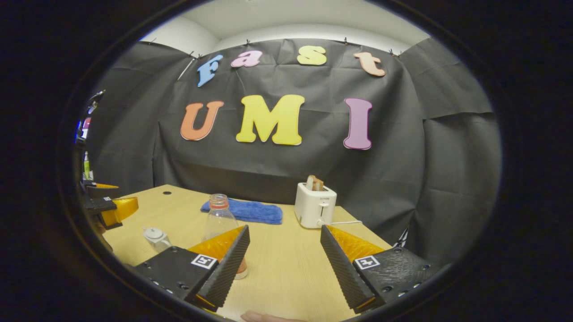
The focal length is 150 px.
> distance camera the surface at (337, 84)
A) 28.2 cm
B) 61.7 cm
B) 61.7 cm
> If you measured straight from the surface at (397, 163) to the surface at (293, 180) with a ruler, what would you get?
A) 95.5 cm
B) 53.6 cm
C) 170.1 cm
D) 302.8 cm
B) 53.6 cm
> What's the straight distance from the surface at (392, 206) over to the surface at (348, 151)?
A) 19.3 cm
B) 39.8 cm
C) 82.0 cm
B) 39.8 cm
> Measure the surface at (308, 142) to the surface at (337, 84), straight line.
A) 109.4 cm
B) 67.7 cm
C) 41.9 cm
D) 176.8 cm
C) 41.9 cm
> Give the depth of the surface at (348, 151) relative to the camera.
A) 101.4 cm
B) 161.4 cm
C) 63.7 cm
C) 63.7 cm
